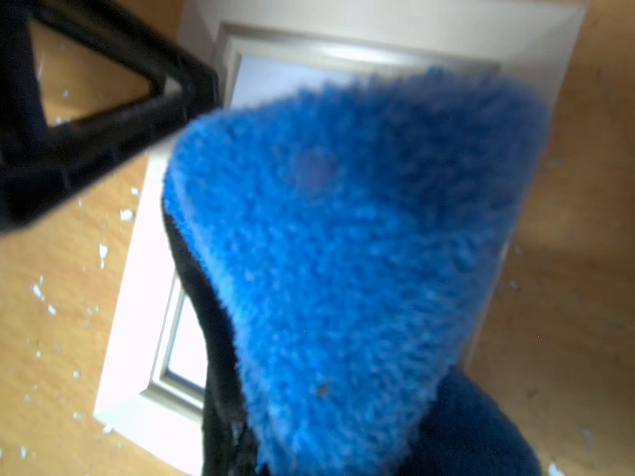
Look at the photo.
Prompt: What's the camera depth reading for pixel <42, 146>?
(A) 6 centimetres
(B) 1 centimetre
(C) 3 centimetres
Response: A

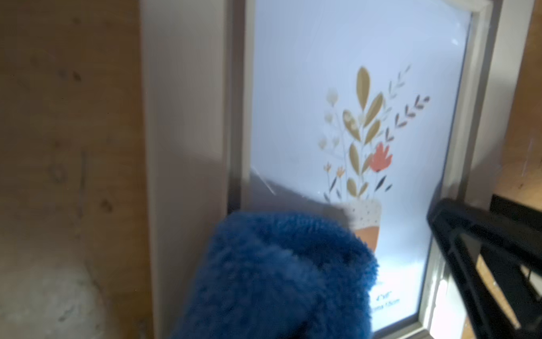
Prompt: What's the camera depth reading for pixel <258, 105>?
(A) 13 centimetres
(B) 8 centimetres
Response: B

